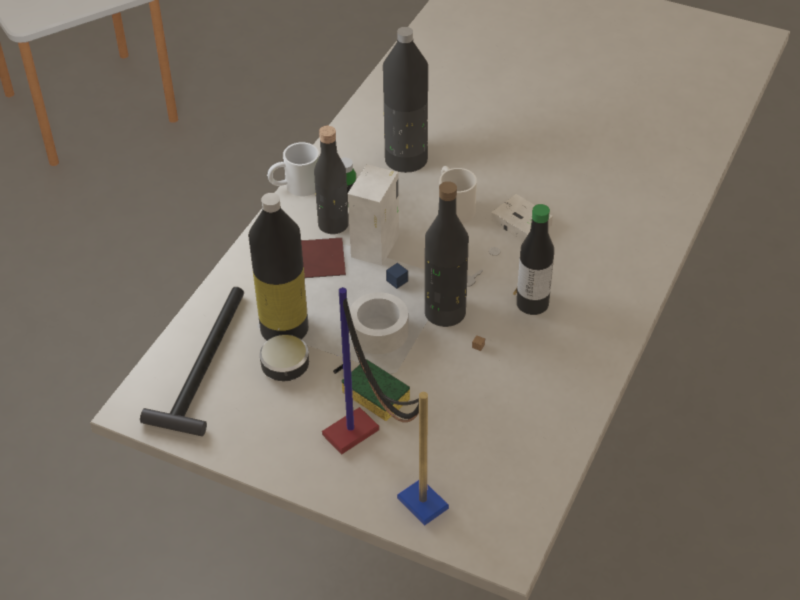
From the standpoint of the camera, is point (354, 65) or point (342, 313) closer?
point (342, 313)

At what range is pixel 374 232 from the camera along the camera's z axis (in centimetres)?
245.9

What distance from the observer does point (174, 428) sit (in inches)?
87.98

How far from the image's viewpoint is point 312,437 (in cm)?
223.7

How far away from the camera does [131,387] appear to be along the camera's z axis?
7.600ft

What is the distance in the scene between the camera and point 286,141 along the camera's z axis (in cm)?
395.7

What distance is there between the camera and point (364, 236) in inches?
97.51

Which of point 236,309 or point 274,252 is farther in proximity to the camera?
point 236,309

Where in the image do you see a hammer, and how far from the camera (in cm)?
[195, 376], 230.0 cm

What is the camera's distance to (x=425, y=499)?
2124 mm

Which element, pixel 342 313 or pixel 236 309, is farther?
pixel 236 309

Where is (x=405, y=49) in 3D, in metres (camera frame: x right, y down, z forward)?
(0.010, -0.471, 2.514)

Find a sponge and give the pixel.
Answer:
[386,384]

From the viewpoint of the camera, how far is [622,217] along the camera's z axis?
2603 millimetres

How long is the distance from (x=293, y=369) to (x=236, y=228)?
1460 mm

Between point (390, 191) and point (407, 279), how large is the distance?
0.168 meters

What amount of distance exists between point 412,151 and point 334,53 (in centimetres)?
168.4

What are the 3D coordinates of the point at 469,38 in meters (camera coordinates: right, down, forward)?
(0.157, -0.590, 3.016)

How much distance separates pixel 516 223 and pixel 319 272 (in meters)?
0.389
